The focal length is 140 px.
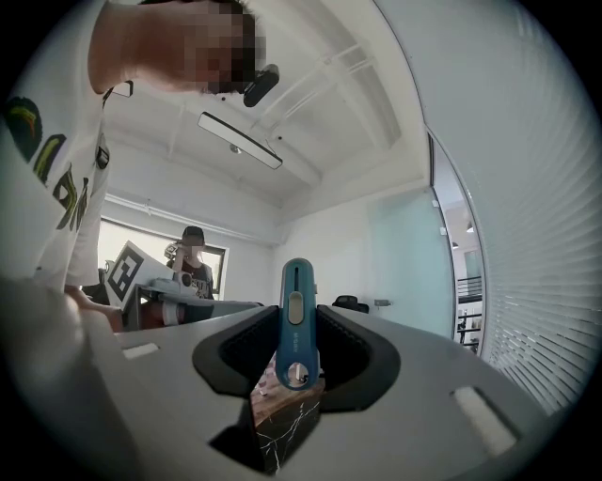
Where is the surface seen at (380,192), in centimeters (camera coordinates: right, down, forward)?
(116.6, -66.3, 183.4)

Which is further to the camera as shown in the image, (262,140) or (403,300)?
(262,140)

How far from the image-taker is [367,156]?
2.19m

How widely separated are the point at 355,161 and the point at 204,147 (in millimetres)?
2801

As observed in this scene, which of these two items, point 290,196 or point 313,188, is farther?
point 290,196

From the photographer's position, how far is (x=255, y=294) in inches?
118.60

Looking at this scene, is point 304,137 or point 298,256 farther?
point 298,256

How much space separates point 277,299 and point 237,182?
8.940 feet

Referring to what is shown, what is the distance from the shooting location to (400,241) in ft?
4.99

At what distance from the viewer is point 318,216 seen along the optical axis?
2.63 meters

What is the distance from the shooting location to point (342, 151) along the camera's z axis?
2341 millimetres

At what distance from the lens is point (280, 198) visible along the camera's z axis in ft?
11.86

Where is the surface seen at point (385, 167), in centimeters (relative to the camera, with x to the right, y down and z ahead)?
(135.9, -111.9, 191.9)

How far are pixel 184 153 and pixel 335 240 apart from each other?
330.6 centimetres

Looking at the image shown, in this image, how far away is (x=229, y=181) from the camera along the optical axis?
2772 millimetres

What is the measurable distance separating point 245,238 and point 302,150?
207.0 cm

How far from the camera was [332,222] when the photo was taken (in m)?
2.36
